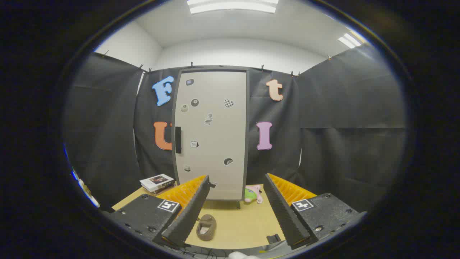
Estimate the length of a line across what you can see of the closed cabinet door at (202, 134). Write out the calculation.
Actual size ≈ 33.6 cm
Edge pixels: (174, 134), (245, 136)
Size in the image = √((245 - 174)² + (136 - 134)²) = 71 px
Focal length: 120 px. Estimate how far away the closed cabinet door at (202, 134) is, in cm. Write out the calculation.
Distance from the camera = focal length × actual size / size in the image = 120 × 33.6 / 71 = 56.8 cm
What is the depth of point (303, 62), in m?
1.162
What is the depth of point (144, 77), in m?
1.039
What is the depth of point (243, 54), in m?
1.166
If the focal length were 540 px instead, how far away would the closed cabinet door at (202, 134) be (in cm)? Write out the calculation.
Distance from the camera = focal length × actual size / size in the image = 540 × 33.6 / 71 = 255.5 cm
